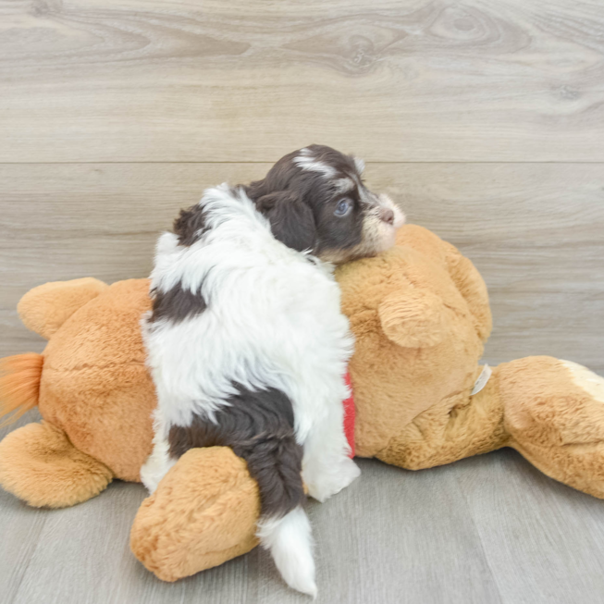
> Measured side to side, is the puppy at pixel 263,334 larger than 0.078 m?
yes
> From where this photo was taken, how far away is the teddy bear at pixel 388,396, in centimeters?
approx. 63.1 cm
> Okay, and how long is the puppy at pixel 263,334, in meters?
approx. 0.292 m
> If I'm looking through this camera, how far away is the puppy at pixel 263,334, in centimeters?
approx. 56.0 cm
